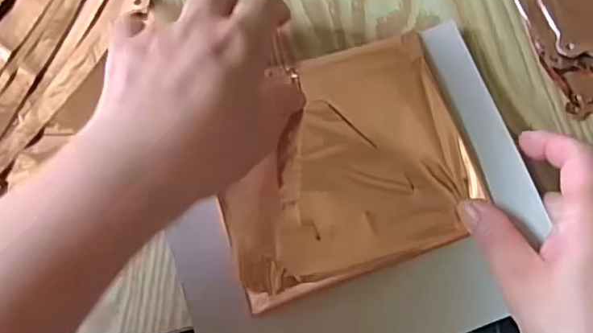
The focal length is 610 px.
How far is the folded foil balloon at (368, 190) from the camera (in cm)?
32.7
